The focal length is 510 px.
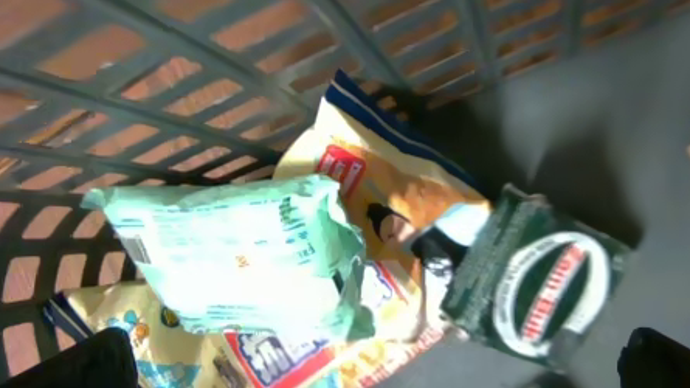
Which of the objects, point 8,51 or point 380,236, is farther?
point 380,236

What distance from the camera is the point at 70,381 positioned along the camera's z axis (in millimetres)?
82

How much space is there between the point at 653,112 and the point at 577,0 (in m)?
0.08

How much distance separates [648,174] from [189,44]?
7.96 inches

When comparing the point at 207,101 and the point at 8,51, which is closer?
the point at 8,51

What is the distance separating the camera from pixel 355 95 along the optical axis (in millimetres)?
190

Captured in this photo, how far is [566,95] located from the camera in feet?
0.77

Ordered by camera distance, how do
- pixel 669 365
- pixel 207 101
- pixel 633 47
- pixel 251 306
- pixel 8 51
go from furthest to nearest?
1. pixel 633 47
2. pixel 251 306
3. pixel 207 101
4. pixel 8 51
5. pixel 669 365

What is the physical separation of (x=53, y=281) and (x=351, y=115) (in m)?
0.16

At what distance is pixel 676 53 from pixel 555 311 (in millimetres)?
129

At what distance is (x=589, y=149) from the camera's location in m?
0.23

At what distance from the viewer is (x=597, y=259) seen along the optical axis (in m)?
0.20

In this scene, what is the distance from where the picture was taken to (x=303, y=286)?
18.0cm

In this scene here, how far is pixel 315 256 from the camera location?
6.85 inches

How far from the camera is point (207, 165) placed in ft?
0.77

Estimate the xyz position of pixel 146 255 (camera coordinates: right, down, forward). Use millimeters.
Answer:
(-80, 25, 208)

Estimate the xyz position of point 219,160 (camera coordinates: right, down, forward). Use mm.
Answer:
(-57, -15, 231)
